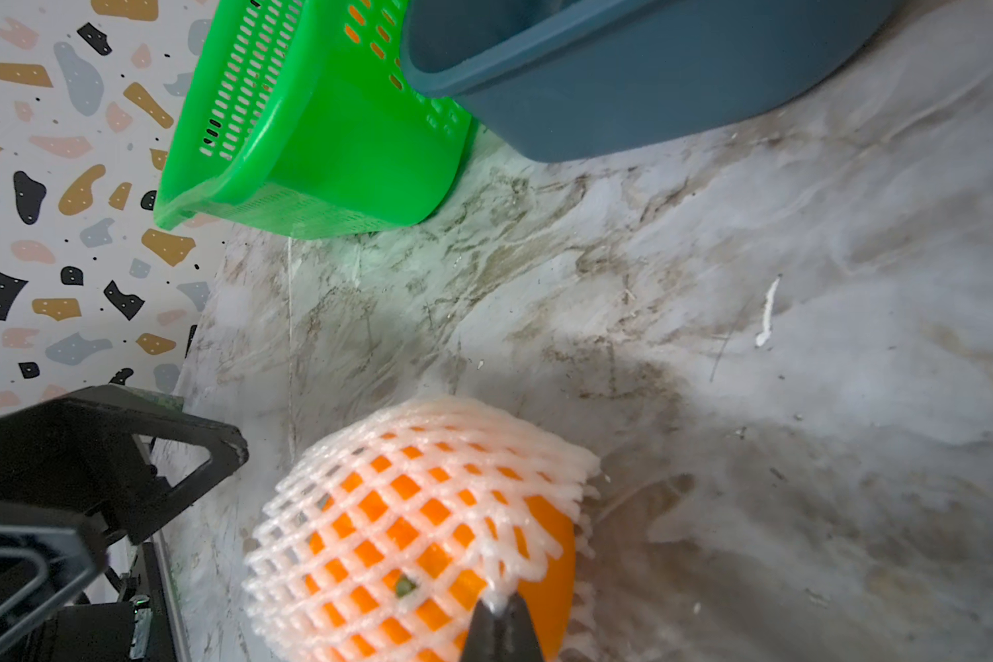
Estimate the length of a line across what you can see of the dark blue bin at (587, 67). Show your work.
Real size: about 13.4 cm
Edges: (403, 67), (837, 67)
Size in pixels = 837 - 403 = 434 px
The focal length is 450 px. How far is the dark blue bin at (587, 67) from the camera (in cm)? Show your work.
Depth = focal length * real size / size in pixels = 450 * 13.4 / 434 = 13.9 cm
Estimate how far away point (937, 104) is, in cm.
10.9
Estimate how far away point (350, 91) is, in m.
0.17
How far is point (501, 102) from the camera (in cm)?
15.0
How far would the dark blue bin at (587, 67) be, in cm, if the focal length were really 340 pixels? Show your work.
Depth = focal length * real size / size in pixels = 340 * 13.4 / 434 = 10.5 cm
